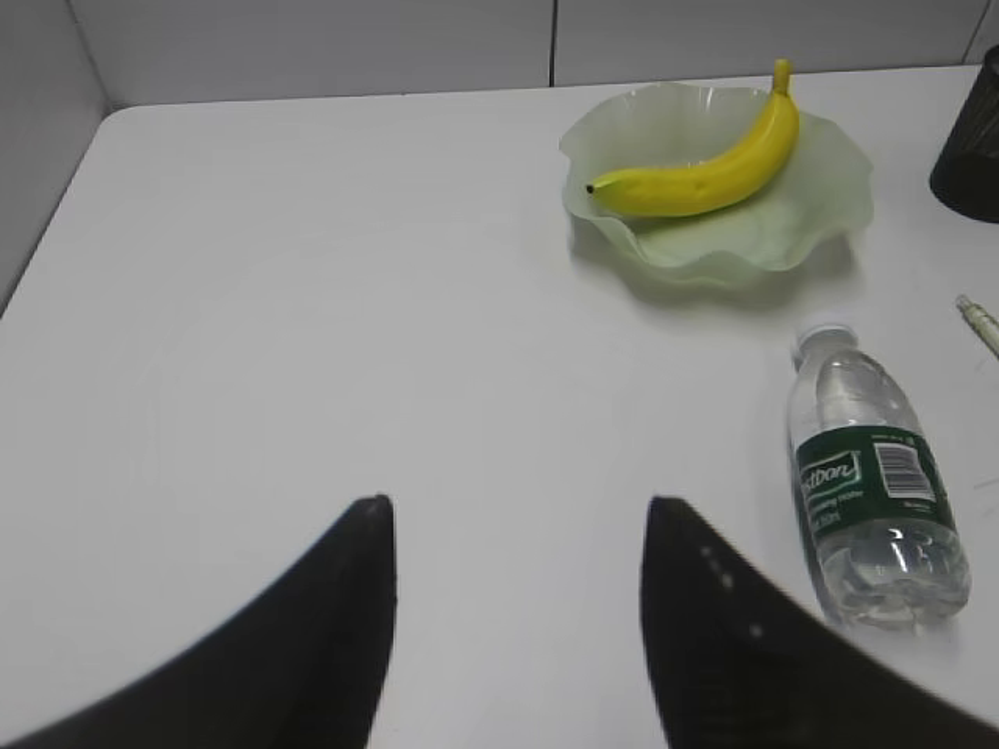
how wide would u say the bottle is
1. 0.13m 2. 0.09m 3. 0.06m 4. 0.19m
3
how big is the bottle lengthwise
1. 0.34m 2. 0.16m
2
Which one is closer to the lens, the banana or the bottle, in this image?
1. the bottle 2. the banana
1
